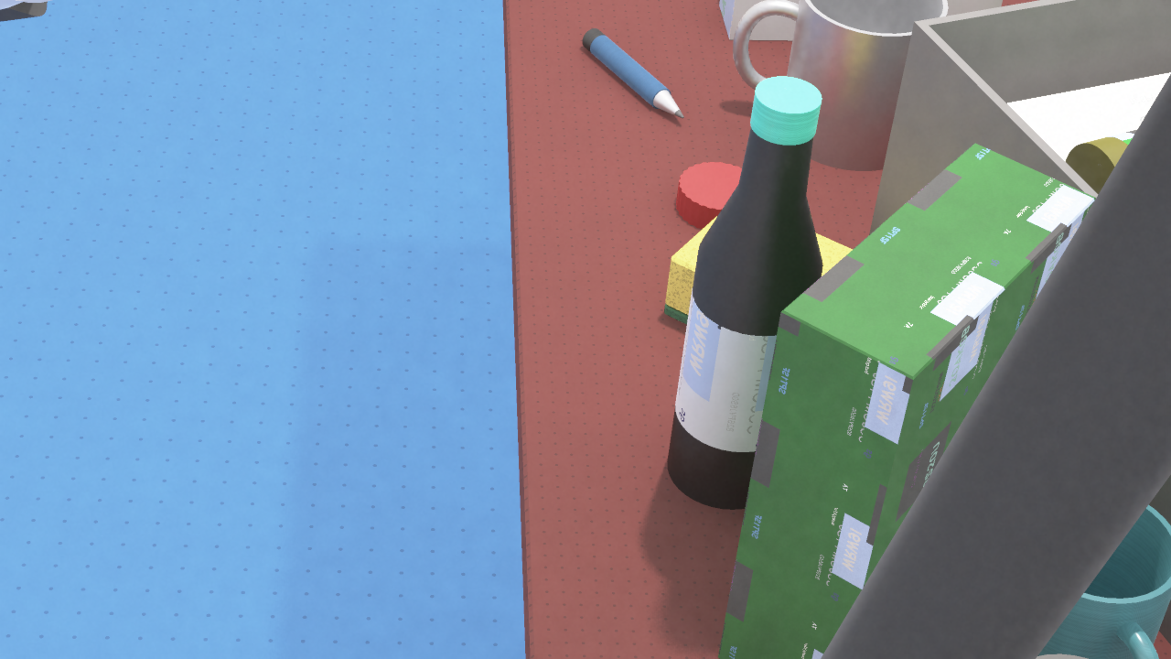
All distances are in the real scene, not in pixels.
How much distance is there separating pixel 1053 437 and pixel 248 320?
2.05 m

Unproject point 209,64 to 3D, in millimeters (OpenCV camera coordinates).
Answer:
(-532, -374, 2939)

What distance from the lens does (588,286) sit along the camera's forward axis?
1187 mm

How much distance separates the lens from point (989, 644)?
1.962 ft

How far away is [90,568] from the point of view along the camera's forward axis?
218.7cm

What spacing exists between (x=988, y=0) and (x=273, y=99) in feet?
5.39

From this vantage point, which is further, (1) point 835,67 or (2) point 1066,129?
(1) point 835,67

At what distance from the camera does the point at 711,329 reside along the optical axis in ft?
3.25

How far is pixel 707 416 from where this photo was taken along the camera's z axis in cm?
102.2

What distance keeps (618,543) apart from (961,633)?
1.454 ft

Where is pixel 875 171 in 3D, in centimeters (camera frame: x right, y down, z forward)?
(18.1, -9.8, 129.9)

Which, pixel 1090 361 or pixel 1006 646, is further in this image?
pixel 1006 646

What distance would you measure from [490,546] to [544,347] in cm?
114.2

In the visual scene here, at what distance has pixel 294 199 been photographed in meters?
2.71

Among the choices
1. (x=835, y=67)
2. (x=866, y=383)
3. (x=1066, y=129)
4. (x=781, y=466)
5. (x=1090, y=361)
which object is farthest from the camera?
(x=835, y=67)

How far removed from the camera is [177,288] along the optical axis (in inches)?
100.50

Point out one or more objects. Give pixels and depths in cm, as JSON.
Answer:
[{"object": "box", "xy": [883, 390], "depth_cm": 83.1}, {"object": "bottle", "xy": [746, 297], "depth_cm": 97.0}]

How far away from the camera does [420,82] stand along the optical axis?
2948 millimetres
